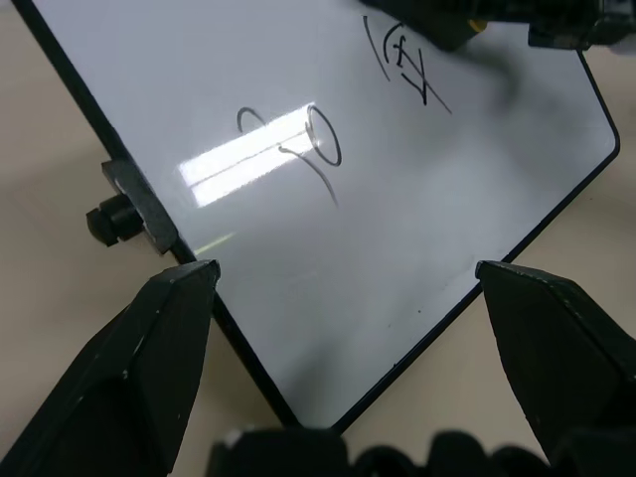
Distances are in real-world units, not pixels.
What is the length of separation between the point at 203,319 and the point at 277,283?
0.181ft

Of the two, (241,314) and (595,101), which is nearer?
(241,314)

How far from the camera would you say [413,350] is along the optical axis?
0.173 metres

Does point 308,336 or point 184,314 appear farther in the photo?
point 308,336

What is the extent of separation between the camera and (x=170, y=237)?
132 millimetres

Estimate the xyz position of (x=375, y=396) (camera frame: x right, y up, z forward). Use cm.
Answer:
(2.4, -6.5, 16.3)

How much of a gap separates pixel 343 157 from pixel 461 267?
8.1 cm

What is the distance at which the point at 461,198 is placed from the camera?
198mm

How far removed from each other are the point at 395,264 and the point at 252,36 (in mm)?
113

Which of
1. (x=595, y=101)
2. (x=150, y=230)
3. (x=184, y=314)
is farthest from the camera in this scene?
(x=595, y=101)

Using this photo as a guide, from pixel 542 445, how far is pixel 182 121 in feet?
0.462

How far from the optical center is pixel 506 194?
0.214 metres

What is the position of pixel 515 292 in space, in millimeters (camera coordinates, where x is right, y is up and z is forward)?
(45, -12, 88)

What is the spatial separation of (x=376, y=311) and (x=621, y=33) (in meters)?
0.171

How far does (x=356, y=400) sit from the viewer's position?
6.26 inches

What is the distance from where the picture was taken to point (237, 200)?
0.146 meters

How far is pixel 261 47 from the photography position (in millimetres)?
158

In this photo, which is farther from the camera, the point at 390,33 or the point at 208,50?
the point at 390,33

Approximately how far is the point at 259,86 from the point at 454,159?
0.342 feet

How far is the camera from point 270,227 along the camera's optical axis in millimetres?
151

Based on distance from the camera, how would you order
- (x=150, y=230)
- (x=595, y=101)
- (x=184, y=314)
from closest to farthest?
1. (x=184, y=314)
2. (x=150, y=230)
3. (x=595, y=101)

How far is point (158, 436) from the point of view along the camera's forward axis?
0.216 ft

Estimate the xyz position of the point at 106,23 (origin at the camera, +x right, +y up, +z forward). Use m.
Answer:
(-0.074, 0.077, 0.136)
